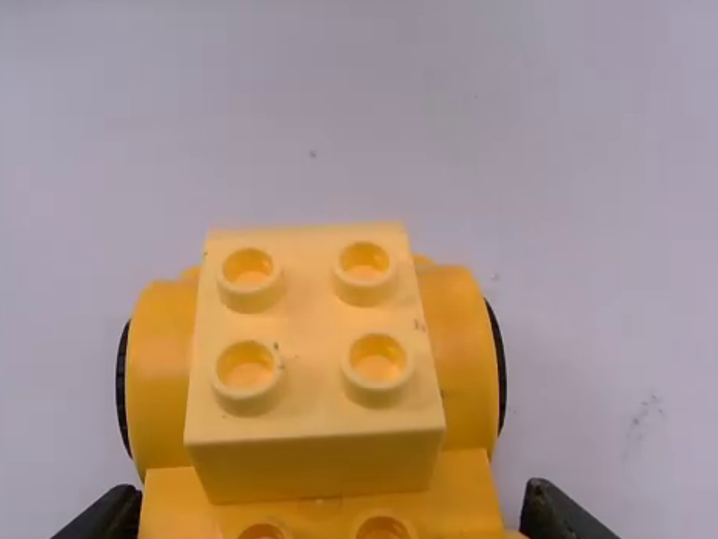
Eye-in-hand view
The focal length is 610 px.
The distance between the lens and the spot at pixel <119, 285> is 13.9 centimeters.
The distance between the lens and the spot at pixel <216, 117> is 18.3 centimeters.
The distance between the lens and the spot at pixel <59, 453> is 11.1 centimeters.
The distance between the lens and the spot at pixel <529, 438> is 11.5 centimeters.
